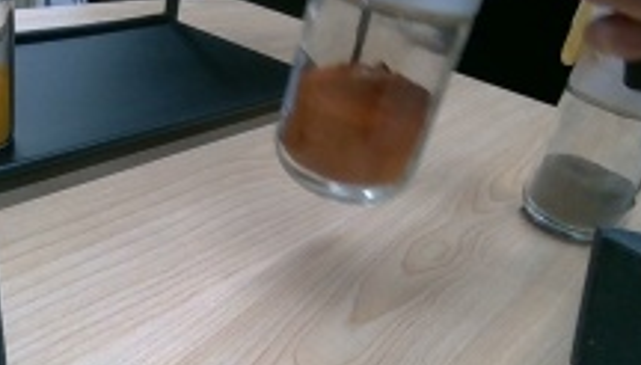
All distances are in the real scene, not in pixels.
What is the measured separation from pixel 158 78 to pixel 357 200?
27.1cm

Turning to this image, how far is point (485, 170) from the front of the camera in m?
0.496

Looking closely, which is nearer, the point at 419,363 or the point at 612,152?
the point at 419,363

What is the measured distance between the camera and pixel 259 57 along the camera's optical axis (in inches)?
23.39

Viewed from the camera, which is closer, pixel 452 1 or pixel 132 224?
pixel 452 1

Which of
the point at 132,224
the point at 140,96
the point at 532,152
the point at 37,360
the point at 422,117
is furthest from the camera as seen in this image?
the point at 532,152

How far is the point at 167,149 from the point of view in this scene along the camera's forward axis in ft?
1.325

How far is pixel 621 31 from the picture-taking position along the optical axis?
1.013 ft

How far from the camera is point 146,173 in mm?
369

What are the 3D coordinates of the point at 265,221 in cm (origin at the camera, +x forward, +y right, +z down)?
(35.2, -3.1, 2.1)

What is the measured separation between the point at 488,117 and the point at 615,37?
317 millimetres

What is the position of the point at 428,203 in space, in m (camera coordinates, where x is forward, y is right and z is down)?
(0.423, 0.066, 0.014)

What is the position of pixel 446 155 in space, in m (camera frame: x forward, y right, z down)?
(0.509, 0.092, -0.019)

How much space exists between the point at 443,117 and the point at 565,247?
21.1cm

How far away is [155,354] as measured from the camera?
23.7 cm

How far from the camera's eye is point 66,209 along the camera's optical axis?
12.34 inches

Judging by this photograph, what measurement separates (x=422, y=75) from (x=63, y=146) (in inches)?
8.33

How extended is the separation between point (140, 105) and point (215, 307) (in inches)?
8.10

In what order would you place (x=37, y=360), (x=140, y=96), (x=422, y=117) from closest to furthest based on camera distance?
1. (x=37, y=360)
2. (x=422, y=117)
3. (x=140, y=96)

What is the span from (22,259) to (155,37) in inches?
14.04

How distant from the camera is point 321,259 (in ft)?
1.083

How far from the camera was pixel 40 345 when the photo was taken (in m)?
0.225

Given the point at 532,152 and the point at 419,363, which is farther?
the point at 532,152
